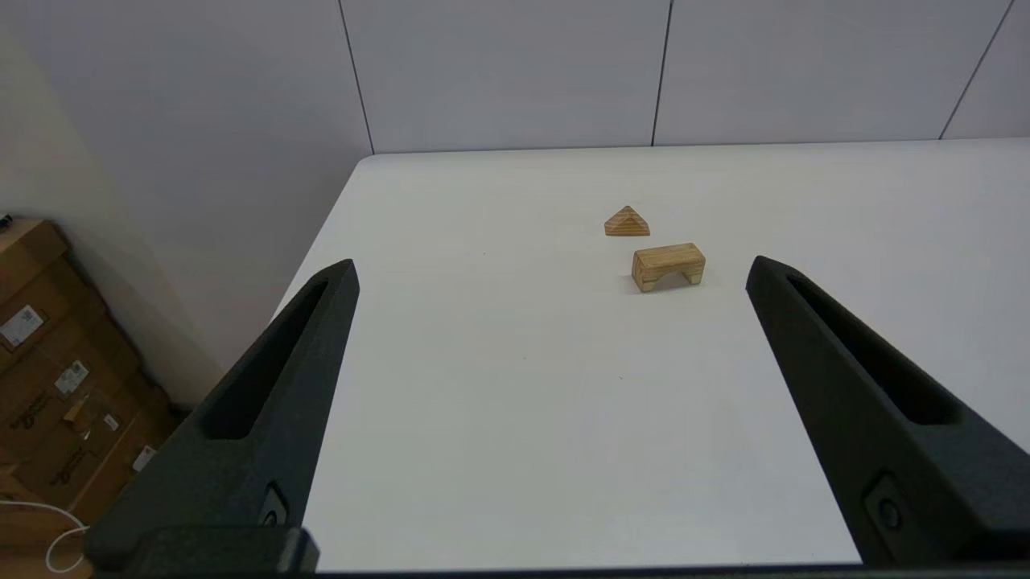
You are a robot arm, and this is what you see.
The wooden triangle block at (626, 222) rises 1.6 cm from the table.
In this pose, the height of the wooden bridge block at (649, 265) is 3.1 cm.
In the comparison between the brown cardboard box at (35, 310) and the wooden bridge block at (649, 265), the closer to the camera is the wooden bridge block.
